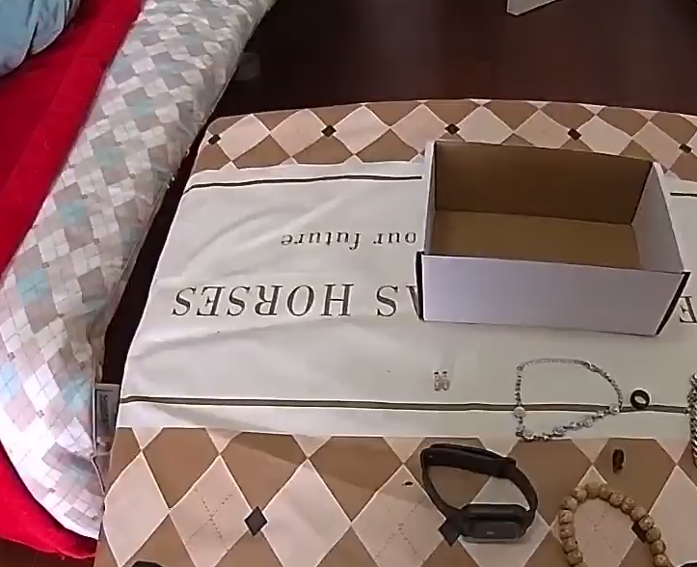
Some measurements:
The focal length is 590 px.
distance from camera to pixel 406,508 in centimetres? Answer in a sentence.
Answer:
Pixel 406,508 sits about 33.7 centimeters away.
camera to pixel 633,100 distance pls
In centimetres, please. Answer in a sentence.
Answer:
That's 135.7 centimeters.
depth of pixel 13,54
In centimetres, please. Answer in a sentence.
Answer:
Its depth is about 68.3 centimeters.
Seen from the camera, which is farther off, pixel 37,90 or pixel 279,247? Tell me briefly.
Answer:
Pixel 37,90, I'd say.
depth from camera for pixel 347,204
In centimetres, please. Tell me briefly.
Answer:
51.3 centimeters or so.
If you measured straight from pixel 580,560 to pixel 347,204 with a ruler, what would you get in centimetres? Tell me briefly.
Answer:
34.2 centimeters or so.
